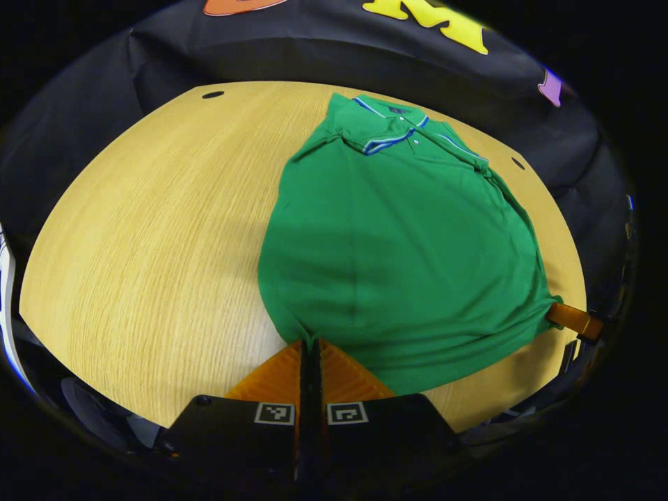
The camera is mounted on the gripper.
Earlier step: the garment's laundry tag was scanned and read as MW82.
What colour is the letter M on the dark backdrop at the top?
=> Yellow
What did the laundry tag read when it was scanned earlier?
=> The laundry tag read MW82.
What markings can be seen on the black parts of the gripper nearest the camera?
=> Each side has a small square black-and-white marker that looks like a printed code.
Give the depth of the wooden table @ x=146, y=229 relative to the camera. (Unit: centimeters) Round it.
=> 15 cm
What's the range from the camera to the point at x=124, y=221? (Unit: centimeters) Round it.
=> 15 cm
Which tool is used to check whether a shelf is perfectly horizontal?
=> A spirit level
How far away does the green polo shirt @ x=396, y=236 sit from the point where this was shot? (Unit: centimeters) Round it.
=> 19 cm
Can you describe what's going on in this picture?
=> A green polo shirt lies spread on a wooden table, with its hem held by a gripper in the foreground and another orange-tipped gripper at the right.
